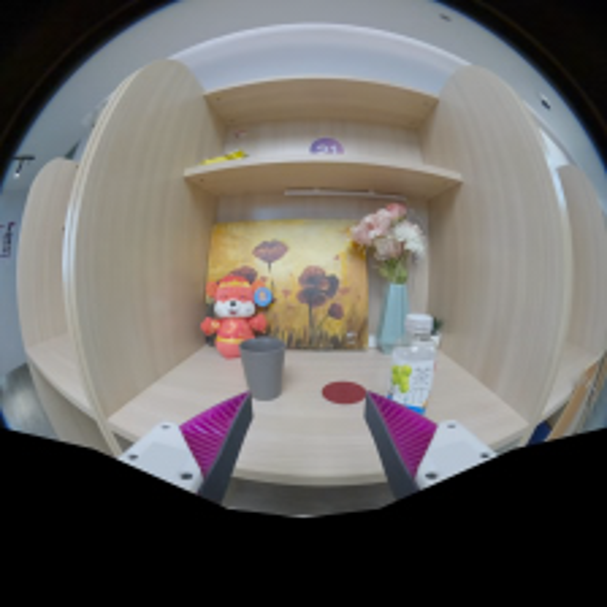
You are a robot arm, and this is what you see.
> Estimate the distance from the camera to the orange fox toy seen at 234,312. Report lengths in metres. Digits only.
0.598
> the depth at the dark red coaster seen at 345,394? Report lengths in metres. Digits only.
0.435
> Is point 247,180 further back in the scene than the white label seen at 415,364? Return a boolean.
True
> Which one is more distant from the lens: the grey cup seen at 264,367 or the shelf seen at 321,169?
shelf
